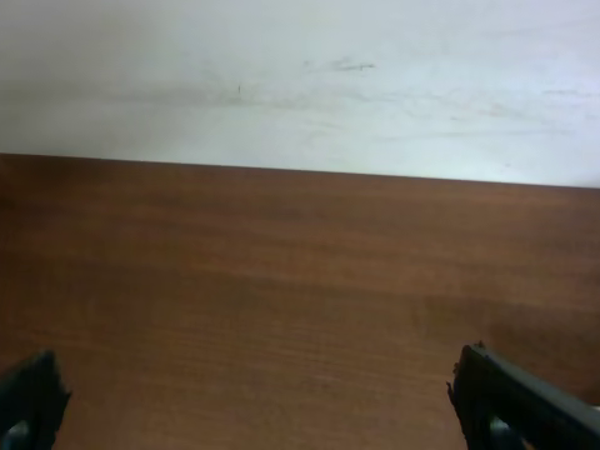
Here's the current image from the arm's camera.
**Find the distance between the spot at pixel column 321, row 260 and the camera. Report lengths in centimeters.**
Around 47.5 cm.

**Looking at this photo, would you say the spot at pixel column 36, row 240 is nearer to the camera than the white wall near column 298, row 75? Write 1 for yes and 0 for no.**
0

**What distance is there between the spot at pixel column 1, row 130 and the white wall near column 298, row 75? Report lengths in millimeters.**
~430 mm

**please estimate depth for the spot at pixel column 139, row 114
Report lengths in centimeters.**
I'd say 46.4 cm.

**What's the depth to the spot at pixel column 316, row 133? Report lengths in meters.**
Roughly 0.467 m from the viewpoint.

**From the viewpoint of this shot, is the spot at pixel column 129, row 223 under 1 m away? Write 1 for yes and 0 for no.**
1

